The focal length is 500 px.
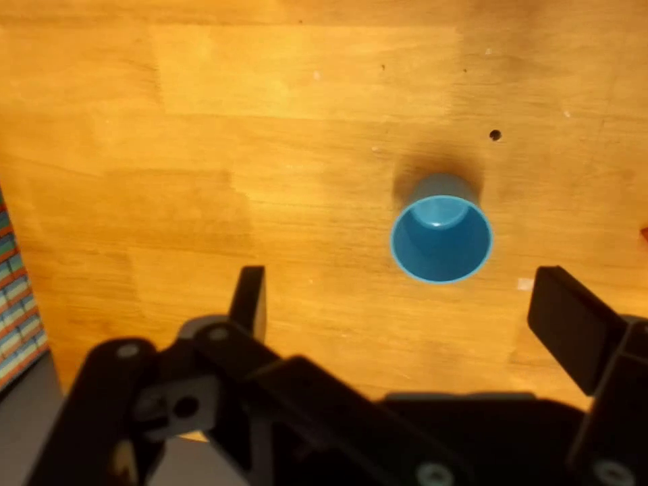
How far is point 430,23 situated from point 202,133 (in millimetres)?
233

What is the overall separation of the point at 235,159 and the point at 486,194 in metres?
0.24

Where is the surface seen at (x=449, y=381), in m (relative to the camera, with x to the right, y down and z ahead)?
(0.140, 0.155, 0.555)

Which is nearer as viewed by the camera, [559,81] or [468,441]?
[468,441]

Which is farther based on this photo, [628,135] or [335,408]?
[628,135]

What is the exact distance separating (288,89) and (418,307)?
0.842 ft

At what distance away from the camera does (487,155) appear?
44.2cm

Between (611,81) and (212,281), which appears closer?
(611,81)

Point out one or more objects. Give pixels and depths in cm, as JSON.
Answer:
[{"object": "cup", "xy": [441, 243], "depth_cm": 46.5}]

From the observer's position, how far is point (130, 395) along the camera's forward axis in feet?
0.30

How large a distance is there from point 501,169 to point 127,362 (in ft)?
1.34

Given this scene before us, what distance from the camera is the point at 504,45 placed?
401 mm

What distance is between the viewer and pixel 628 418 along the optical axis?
83 mm

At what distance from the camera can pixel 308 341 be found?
576 millimetres

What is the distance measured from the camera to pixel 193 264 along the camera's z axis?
0.56 meters

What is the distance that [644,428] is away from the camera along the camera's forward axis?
0.262ft

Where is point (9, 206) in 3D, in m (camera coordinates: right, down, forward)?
(-0.374, -0.044, 0.583)

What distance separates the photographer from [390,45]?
0.42 meters
